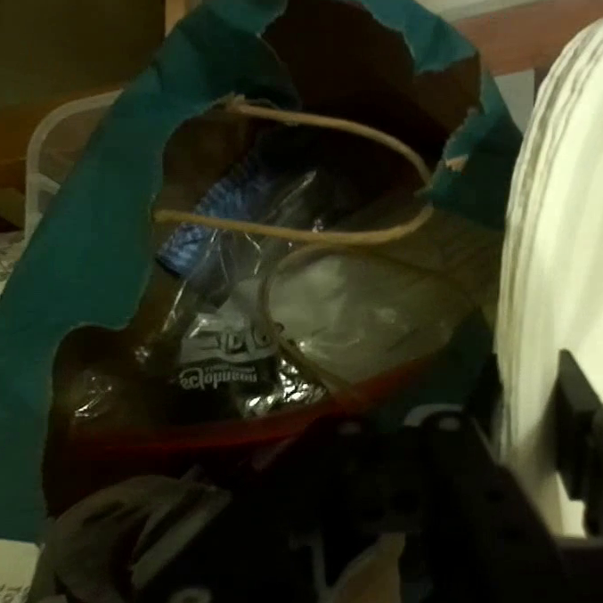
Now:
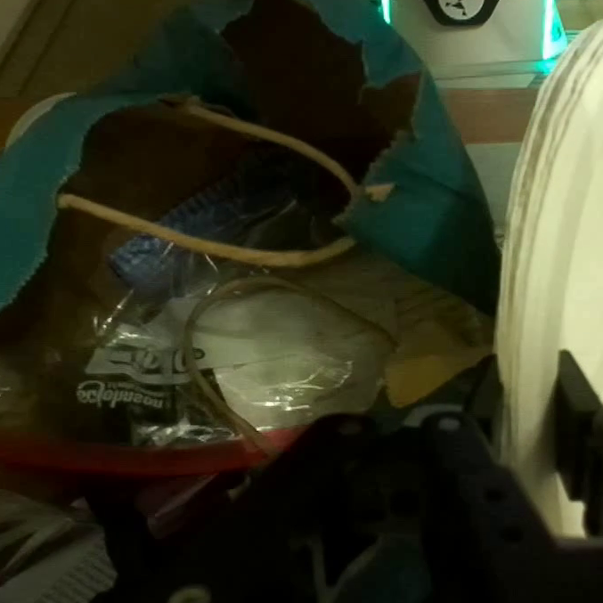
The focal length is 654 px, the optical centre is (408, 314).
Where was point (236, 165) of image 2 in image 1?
[251, 144]
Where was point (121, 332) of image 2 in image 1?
[200, 321]
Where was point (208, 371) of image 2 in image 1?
[292, 341]
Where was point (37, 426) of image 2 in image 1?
[147, 417]
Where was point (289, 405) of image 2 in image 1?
[369, 358]
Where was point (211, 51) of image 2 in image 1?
[251, 52]
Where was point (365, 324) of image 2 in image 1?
[418, 274]
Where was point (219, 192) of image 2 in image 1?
[241, 174]
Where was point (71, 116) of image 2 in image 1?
[140, 136]
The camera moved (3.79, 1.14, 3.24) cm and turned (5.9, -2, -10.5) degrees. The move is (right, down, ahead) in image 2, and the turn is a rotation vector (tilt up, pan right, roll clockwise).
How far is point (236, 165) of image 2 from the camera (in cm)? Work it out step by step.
In image 1: (251, 144)
Lens distortion: small
Without the rotation = (251, 144) rotated by (-5.9, 2, 10.5) degrees = (305, 192)
Parallax in x = 305 − 236 = 69 px
Pixels from centre = 305 − 408 = -103 px
Depth = (focal length × move right − pixels from centre × move ahead) ÷ parallax = (654 × 3.79 − (-103) × 3.24) ÷ 69 = (2478.66 − (-333.72)) ÷ 69 = 2812.38 ÷ 69 = 40.8 cm
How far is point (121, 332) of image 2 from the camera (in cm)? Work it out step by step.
In image 1: (200, 321)
Lens distortion: small
Without the rotation = (200, 321) rotated by (-5.9, 2, 10.5) degrees = (220, 352)
Parallax in x = 220 − 121 = 99 px
Pixels from centre = 220 − 408 = -188 px
Depth = (focal length × move right − pixels from centre × move ahead) ÷ parallax = (654 × 3.79 − (-188) × 3.24) ÷ 99 = (2478.66 − (-609.12)) ÷ 99 = 3087.78 ÷ 99 = 31.2 cm
